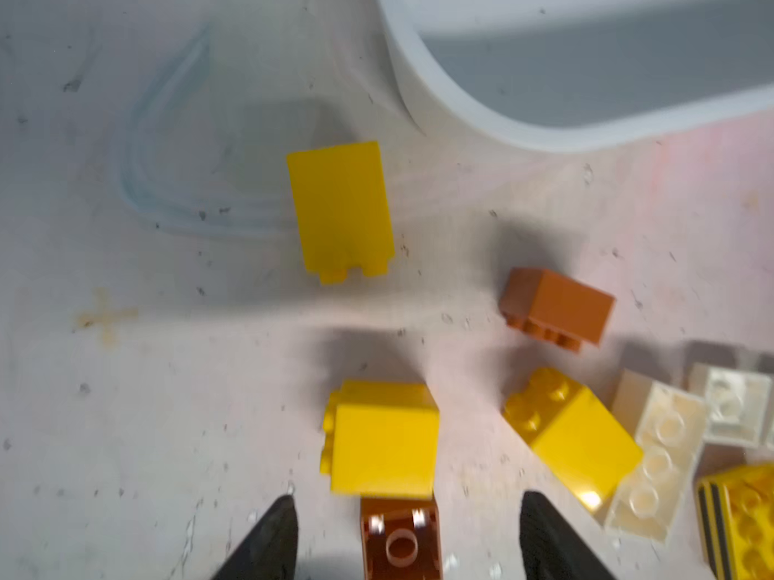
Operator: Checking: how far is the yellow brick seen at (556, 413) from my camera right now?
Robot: I'd say 148 millimetres.
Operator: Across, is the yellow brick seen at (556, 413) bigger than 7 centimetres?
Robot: No
